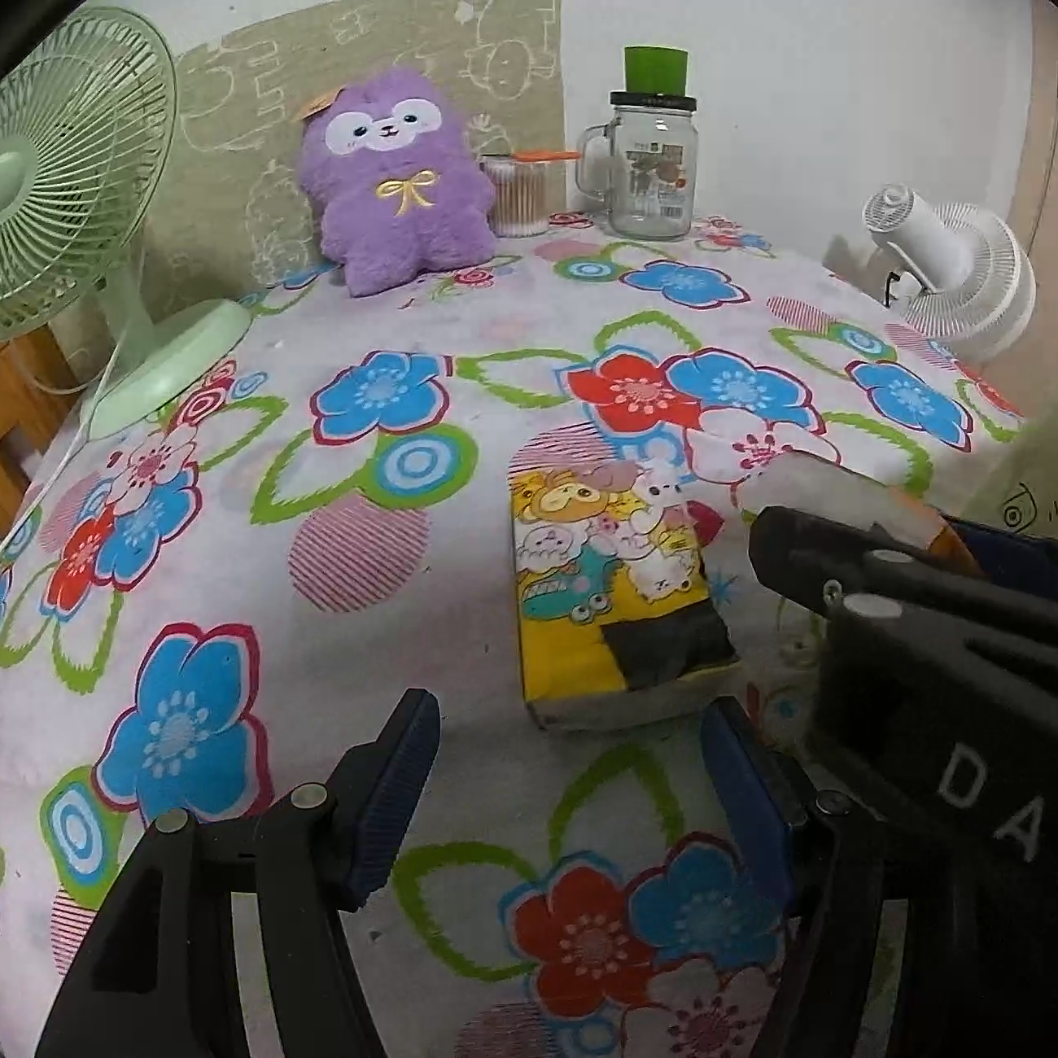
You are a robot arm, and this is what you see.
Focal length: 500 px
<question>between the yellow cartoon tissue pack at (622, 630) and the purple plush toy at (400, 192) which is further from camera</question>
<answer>The purple plush toy</answer>
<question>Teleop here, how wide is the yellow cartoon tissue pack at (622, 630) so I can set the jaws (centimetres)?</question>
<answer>4.8 centimetres</answer>
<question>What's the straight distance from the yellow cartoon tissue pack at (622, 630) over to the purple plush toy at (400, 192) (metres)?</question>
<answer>0.339 metres</answer>
